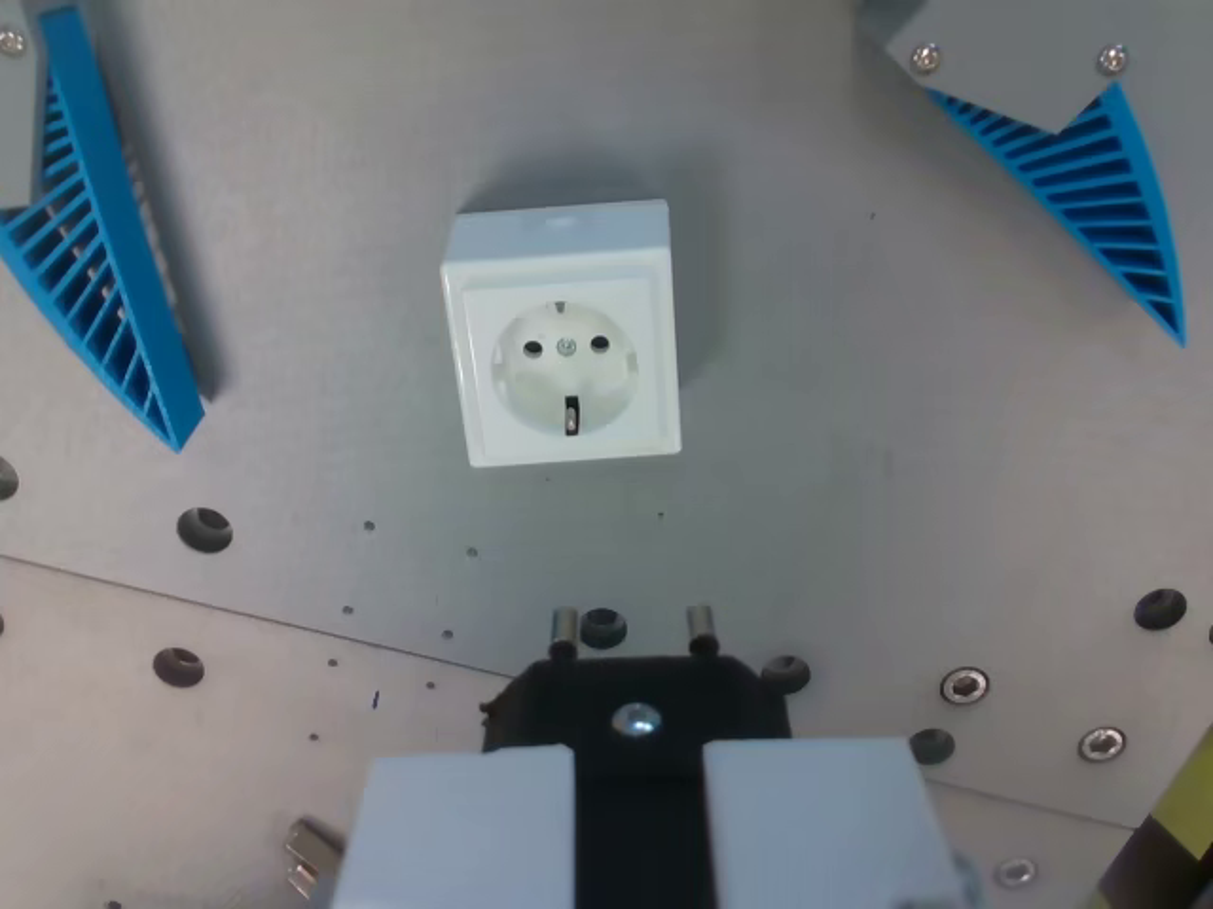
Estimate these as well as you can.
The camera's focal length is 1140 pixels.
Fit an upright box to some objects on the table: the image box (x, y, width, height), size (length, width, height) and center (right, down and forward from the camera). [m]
white power socket: [442, 201, 238, 265]; [0.061, 0.059, 0.051]; [-0.011, -0.037, 0.329] m

